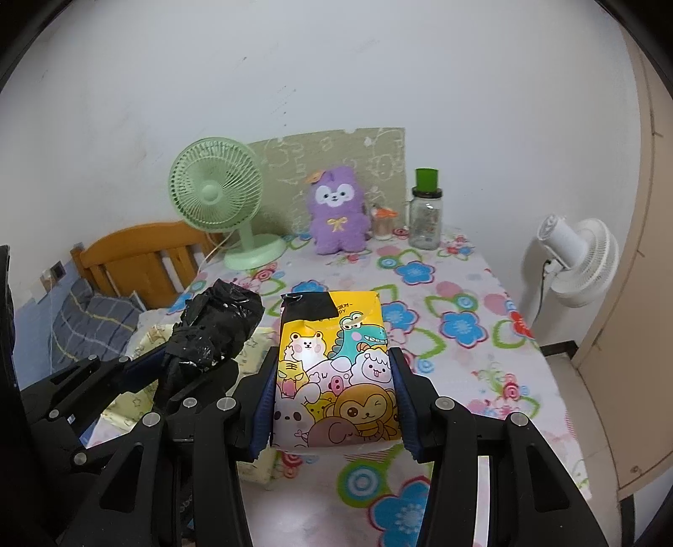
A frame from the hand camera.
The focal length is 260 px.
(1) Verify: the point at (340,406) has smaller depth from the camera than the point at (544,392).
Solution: yes
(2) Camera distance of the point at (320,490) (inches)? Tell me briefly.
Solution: The camera is 8.2 inches from the point at (320,490).
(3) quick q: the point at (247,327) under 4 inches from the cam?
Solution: no
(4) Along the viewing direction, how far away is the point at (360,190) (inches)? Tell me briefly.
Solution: Around 23.7 inches.
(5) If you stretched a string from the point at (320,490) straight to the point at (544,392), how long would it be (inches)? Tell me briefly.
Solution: Around 12.2 inches, point to point.
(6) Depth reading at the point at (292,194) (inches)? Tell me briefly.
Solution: It's about 26.7 inches away.
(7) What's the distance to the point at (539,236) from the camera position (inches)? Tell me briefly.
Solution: Close to 22.1 inches.
